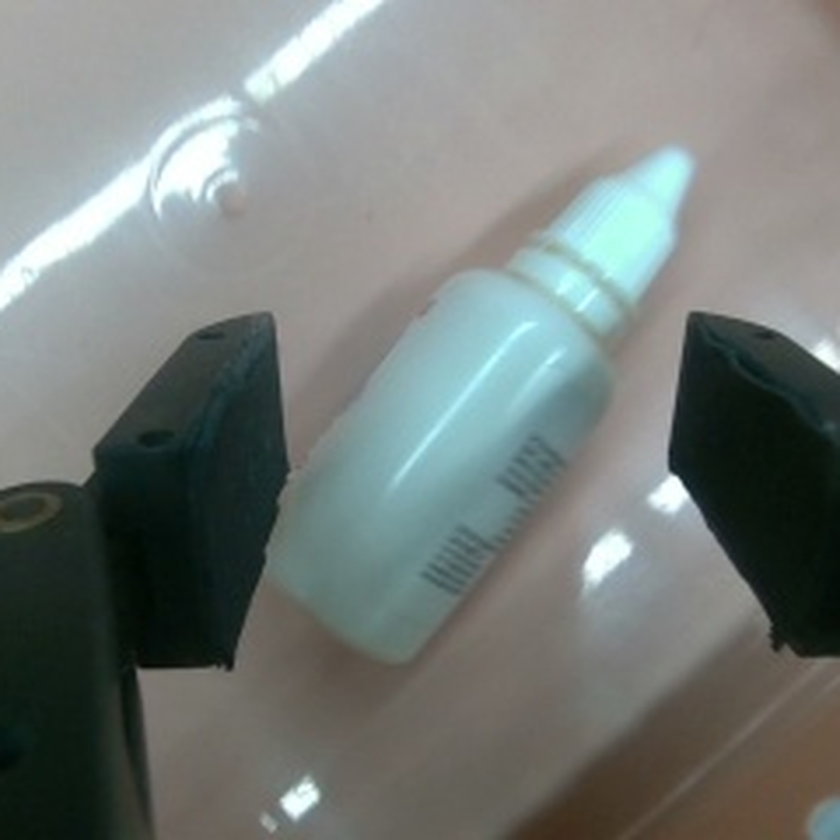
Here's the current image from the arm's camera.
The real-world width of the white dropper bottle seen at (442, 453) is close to 32mm.
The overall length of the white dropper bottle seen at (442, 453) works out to 95mm.
